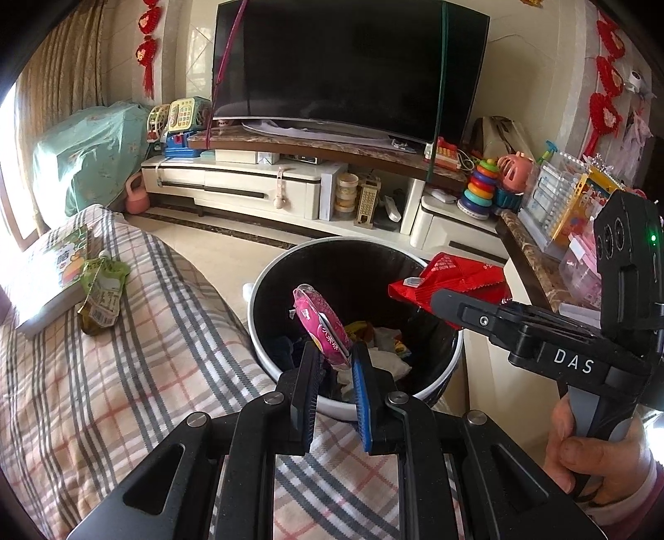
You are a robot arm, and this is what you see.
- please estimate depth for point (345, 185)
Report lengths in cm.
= 97
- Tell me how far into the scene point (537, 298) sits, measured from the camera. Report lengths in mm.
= 419
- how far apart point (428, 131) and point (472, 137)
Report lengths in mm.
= 265
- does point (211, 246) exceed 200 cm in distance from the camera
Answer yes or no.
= no
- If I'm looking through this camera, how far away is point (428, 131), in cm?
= 88
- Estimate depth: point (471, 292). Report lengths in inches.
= 5
